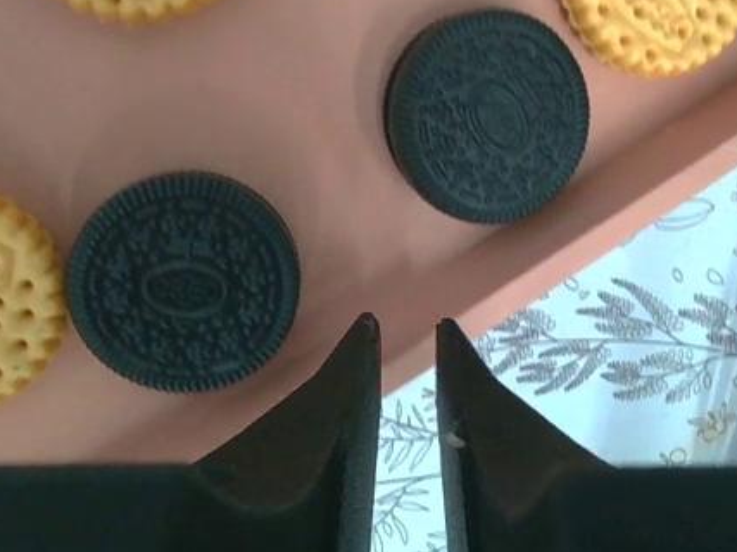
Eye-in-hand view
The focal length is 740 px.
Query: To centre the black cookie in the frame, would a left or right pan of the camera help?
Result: left
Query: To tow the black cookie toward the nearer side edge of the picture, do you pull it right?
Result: no
